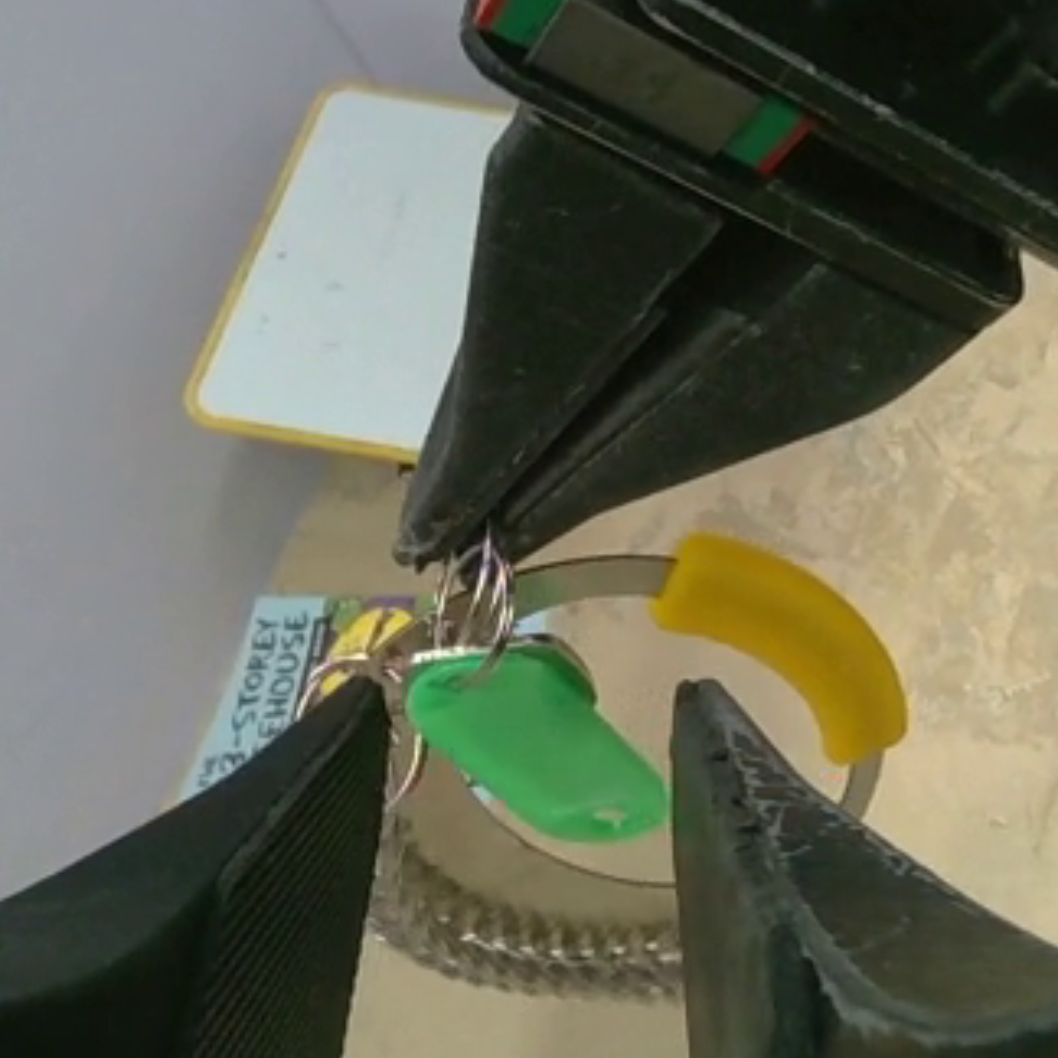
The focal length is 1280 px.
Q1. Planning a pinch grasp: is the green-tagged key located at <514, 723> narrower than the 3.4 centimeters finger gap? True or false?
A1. True

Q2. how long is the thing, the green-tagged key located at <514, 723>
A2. 3.3 centimeters

